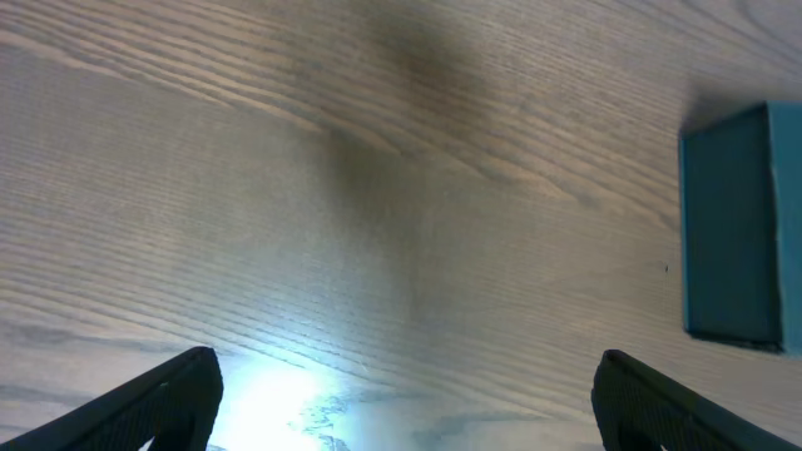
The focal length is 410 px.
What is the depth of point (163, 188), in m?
0.308
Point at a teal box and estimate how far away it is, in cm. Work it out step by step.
Pixel: (739, 154)
Edges: (740, 114), (740, 343)
Span in the image = 343 − 114 = 229 px
Actual span ≈ 17.8 cm
Distance = focal length × actual span ÷ span in the image = 410 × 17.8 ÷ 229 = 31.9 cm
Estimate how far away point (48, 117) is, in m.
0.301
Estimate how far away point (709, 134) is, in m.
0.345
